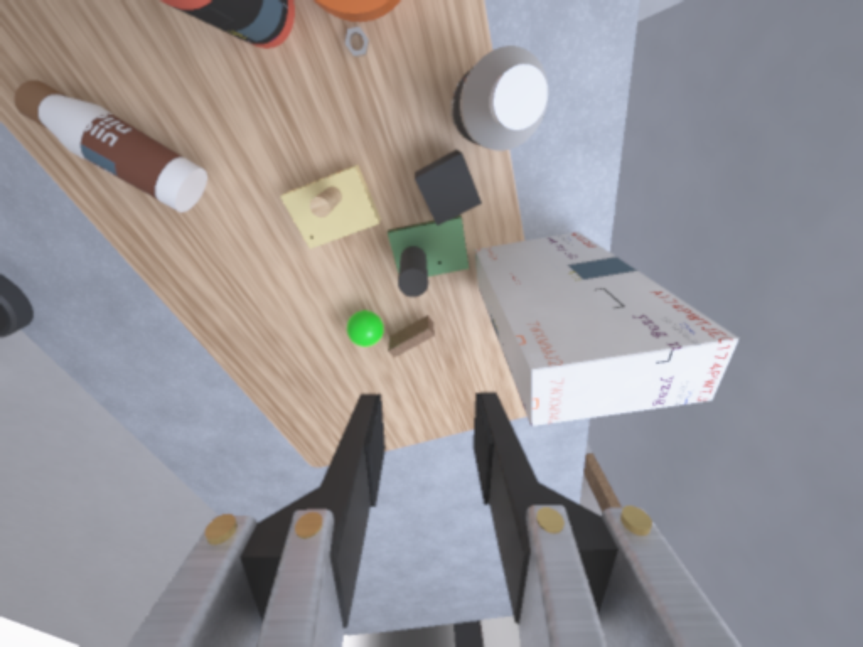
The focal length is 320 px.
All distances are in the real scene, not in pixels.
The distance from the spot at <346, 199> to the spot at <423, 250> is 8.9 centimeters.
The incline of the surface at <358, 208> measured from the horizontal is 0°.
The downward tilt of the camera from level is 58°.
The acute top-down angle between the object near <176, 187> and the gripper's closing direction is 36°.
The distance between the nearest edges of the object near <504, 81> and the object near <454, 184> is 1.0 centimeters.
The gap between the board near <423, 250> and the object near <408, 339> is 5.4 centimeters.
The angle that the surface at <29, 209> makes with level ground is 0°.
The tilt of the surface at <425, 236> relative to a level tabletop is 0°.
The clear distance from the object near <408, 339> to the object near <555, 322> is 6.8 centimeters.
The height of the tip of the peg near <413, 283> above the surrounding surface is 6.2 centimeters.
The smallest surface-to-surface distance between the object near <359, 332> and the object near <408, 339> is 1.5 centimeters.
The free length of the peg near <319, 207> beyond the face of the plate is 5.0 centimeters.
